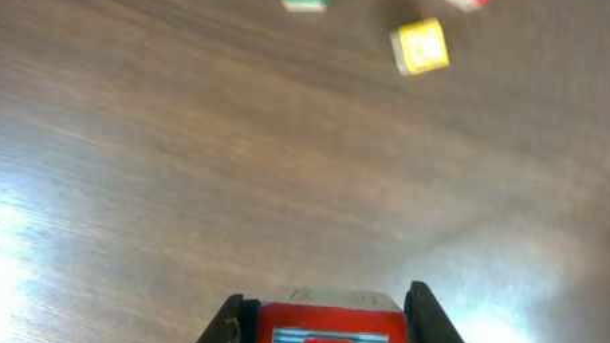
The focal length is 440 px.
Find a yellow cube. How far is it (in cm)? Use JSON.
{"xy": [418, 36], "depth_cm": 31.6}
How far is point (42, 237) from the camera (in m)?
0.35
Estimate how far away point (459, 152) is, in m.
0.36
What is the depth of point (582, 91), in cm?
36.2
